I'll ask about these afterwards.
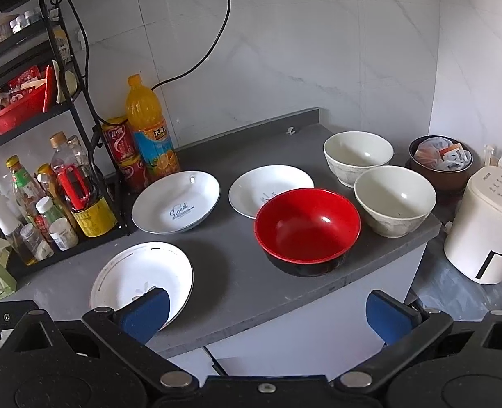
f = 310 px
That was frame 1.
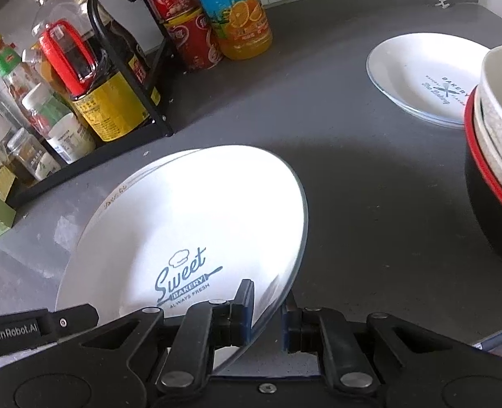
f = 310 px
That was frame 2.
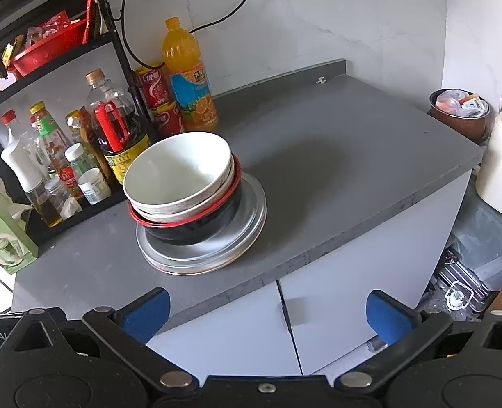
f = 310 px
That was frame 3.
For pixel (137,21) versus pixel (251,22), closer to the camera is pixel (137,21).
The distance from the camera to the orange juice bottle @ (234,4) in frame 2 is 33.9 cm.
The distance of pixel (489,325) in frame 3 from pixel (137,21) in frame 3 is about 74.6 cm.
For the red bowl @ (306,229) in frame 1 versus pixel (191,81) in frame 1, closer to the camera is the red bowl @ (306,229) in frame 1.
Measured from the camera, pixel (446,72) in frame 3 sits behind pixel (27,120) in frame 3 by 42.5 cm.
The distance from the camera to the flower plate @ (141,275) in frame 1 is 52.6 cm.
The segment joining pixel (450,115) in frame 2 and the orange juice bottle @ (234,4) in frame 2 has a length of 29.5 cm.
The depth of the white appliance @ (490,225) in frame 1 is 53.7 cm.
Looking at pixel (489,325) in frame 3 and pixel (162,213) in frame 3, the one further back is pixel (162,213) in frame 3.
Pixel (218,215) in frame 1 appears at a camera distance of 62.9 cm.
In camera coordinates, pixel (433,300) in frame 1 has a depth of 71.0 cm.
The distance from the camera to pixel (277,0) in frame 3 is 64.9 cm.
